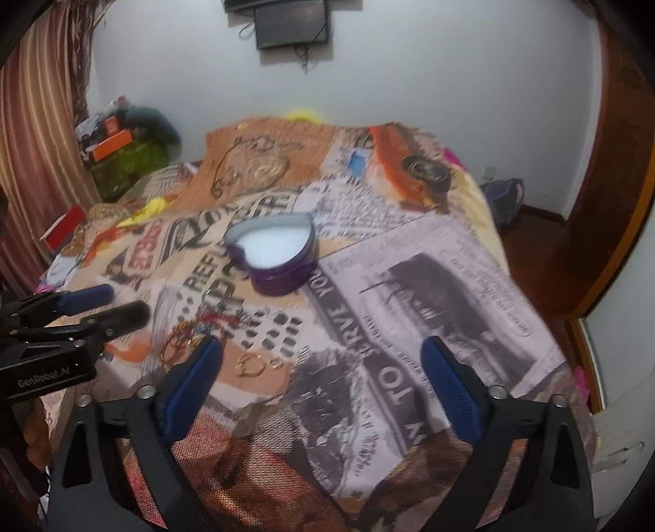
Find the distance between the purple heart-shaped tin and the camera. I need it in centimeters.
Approx. 23.6 centimetres

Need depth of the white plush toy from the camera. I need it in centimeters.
Not in view

how much behind the printed bedspread at (430, 286) is pixel (442, 200)
I need it in centimeters.
Approx. 31.7 centimetres

